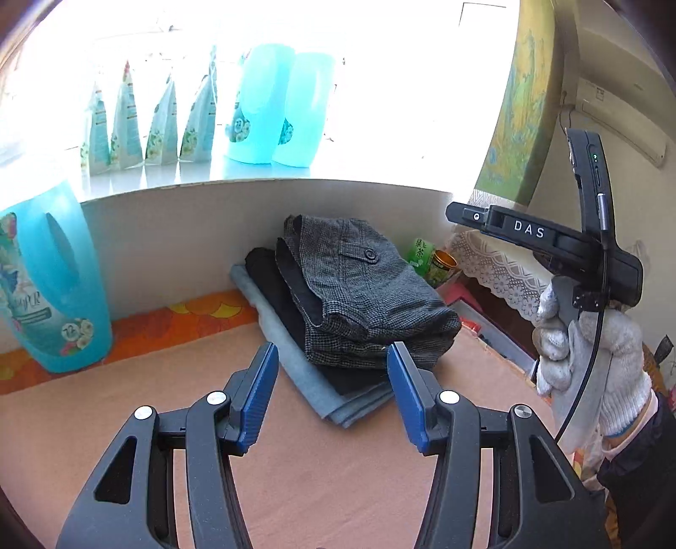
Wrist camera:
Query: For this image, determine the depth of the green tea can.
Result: 24.0 in.
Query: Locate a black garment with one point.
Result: (x=269, y=279)
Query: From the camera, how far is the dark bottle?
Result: There isn't a dark bottle in this view.
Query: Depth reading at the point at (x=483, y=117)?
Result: 23.8 in.
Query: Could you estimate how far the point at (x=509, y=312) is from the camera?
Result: 30.6 in.
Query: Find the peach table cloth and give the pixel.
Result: (x=338, y=464)
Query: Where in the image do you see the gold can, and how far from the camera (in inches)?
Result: (x=442, y=267), 24.1 in
